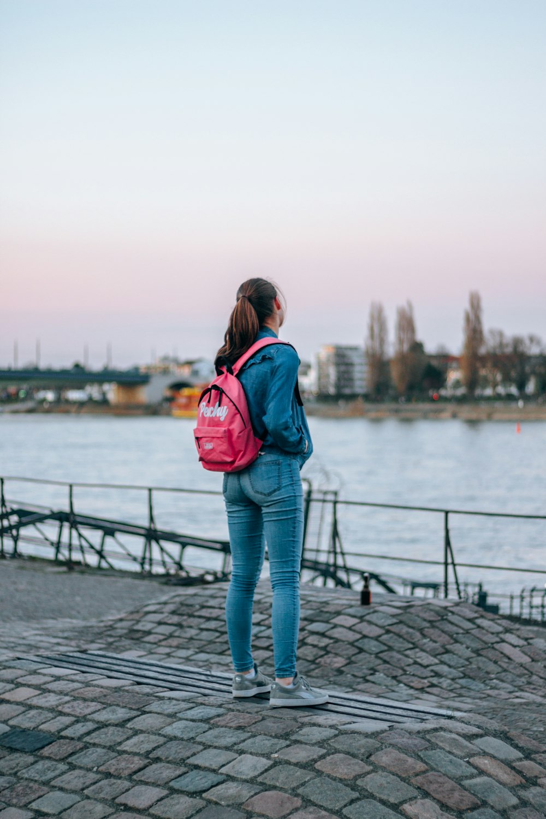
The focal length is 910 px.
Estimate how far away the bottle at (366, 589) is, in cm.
687.1
